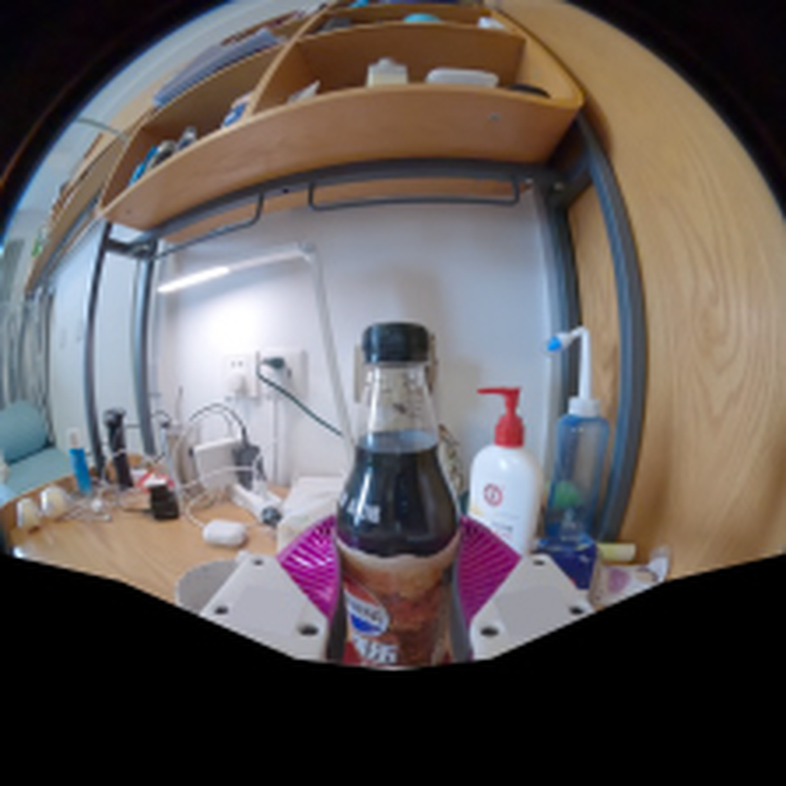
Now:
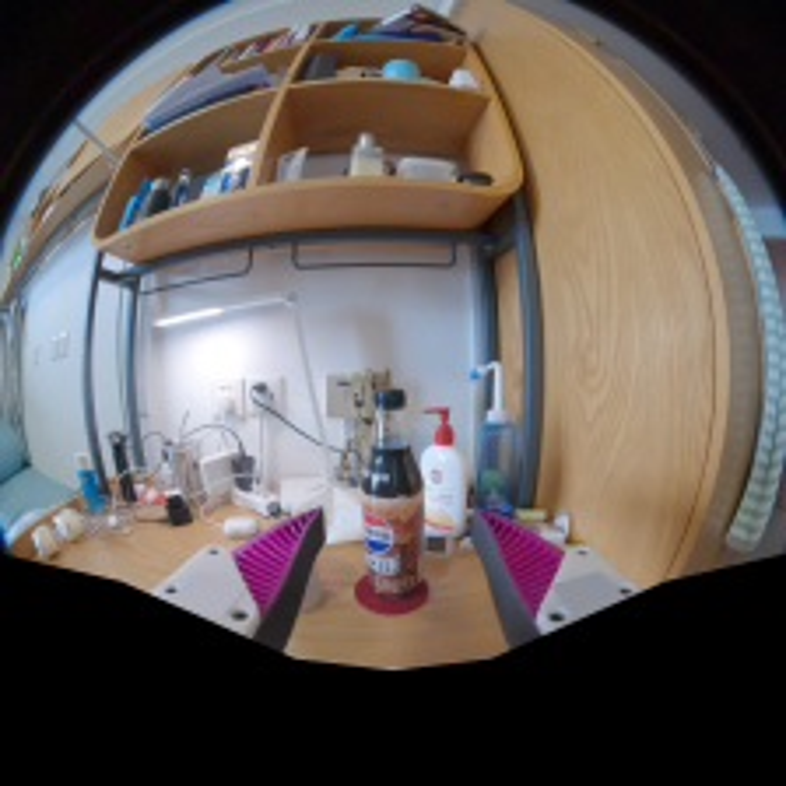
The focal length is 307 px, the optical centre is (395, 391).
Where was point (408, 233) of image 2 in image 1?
[455, 163]
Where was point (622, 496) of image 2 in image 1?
[745, 533]
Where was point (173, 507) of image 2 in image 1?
[156, 498]
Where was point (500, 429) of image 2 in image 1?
[586, 426]
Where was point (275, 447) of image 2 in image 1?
[292, 436]
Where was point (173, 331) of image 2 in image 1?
[186, 301]
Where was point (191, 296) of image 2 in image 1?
[206, 261]
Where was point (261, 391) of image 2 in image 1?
[276, 367]
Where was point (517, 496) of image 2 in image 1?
[600, 525]
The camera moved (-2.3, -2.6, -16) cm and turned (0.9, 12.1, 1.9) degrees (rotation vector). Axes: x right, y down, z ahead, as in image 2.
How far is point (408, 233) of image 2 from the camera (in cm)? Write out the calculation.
In image 1: (455, 163)
Lens distortion: too large to triangulate
Estimated depth ≈ 50.9 cm
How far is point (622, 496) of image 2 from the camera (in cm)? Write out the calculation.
In image 1: (745, 533)
Lens distortion: too large to triangulate
Estimated depth ≈ 27.4 cm
